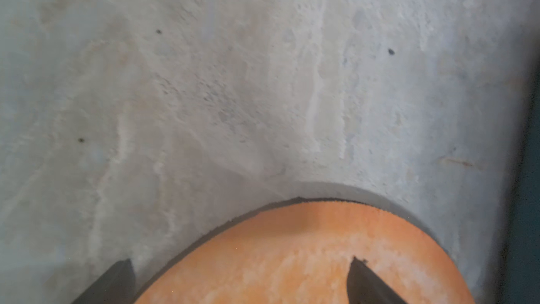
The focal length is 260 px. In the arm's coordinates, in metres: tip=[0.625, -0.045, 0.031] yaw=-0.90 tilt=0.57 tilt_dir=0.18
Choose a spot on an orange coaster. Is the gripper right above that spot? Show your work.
Orange coaster: pixel (260, 284)
Where the gripper would land: (239, 253)
Gap right in the image ≈ 0.009 m
Gap up in the image ≈ -0.012 m
Image right, in the arm's axes = (cos(yaw), sin(yaw)) = (cos(-0.90), sin(-0.90)) = (0.622, -0.783)
Image up, in the arm's axes = (-sin(yaw), cos(yaw)) = (0.783, 0.622)
Move = gap right · image right + gap up · image up = 0.009 · (0.622, -0.783) + (-0.012) · (0.783, 0.622) = (-0.004, -0.015) m
Target = tip + move = (0.625, -0.045) + (-0.004, -0.015) = (0.621, -0.060) m
Length of the move = √((-0.004)² + (-0.015)²) = 0.016 m
Lined up (within 0.02 m)? 0.016 < 0.02, so yes
